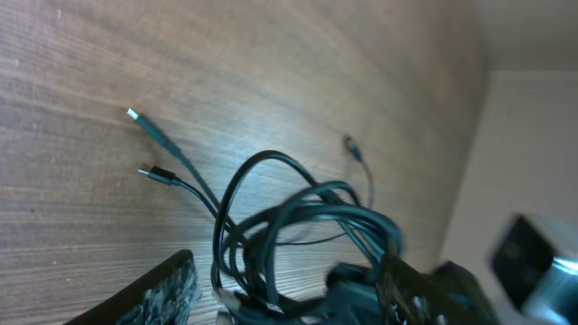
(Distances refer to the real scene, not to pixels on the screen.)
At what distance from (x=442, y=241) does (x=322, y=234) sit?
0.56 metres

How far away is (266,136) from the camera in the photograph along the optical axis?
0.27 meters

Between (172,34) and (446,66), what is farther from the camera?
(446,66)

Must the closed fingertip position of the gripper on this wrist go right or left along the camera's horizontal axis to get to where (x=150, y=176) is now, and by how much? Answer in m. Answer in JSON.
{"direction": "left", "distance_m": 0.096}

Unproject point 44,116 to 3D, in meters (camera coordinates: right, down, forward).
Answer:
(-0.133, -0.025, 0.158)

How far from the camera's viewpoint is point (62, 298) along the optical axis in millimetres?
181

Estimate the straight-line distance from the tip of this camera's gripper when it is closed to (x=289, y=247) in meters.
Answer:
0.24

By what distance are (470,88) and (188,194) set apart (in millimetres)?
700

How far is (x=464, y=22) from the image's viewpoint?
22.27 inches

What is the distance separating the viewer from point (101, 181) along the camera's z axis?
0.18 m

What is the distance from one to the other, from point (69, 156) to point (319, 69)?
22.7 cm

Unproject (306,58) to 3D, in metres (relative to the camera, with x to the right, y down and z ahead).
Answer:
(0.017, -0.103, 0.287)

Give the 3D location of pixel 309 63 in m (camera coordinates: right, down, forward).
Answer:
(0.020, -0.099, 0.290)

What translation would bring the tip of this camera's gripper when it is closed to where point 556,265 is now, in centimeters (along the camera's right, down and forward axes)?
(12.6, 1.4, 4.0)

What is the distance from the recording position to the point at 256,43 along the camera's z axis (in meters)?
0.24

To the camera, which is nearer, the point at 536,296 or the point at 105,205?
the point at 536,296

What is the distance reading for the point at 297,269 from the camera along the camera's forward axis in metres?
0.35

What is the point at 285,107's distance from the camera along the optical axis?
28.1 centimetres

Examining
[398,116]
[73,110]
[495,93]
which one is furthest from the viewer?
[495,93]

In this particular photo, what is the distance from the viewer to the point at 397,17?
15.34 inches

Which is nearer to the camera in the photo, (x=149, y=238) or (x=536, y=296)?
(x=536, y=296)

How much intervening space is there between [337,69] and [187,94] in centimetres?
17.7

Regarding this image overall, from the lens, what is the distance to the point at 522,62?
728 mm

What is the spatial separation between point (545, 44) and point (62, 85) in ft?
2.86

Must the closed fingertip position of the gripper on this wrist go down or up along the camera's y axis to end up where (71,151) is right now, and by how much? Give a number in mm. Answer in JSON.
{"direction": "up", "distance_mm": 41}

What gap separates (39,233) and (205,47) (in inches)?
6.16

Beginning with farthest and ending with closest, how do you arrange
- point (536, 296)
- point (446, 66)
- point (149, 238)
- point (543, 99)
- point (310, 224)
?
point (543, 99) → point (446, 66) → point (310, 224) → point (149, 238) → point (536, 296)
